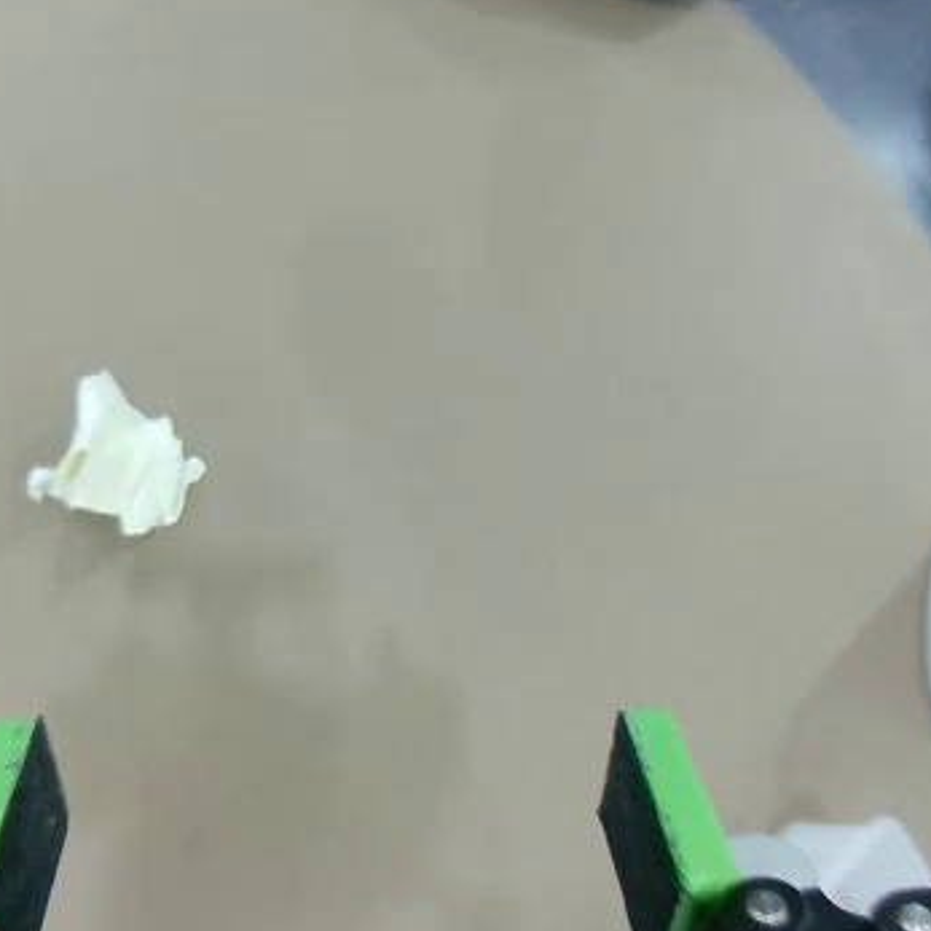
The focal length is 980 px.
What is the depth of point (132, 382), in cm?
40.5
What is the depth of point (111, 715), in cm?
37.8
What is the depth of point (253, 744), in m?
0.383
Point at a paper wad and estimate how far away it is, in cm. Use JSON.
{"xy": [116, 462], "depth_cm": 38.6}
